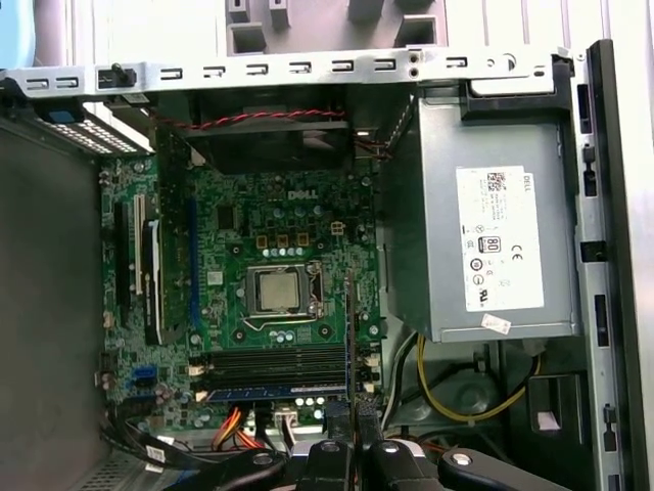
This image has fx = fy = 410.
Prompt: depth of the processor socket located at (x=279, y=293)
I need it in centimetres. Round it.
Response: 35 centimetres

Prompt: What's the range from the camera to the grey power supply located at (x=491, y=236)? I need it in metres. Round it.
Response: 0.22 metres

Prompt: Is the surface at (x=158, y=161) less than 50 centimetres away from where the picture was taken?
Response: yes

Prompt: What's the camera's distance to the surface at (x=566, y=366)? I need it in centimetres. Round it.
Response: 24 centimetres

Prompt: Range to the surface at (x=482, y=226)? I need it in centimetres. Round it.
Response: 22 centimetres

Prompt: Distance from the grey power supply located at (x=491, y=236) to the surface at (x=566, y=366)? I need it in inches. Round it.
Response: 4 inches

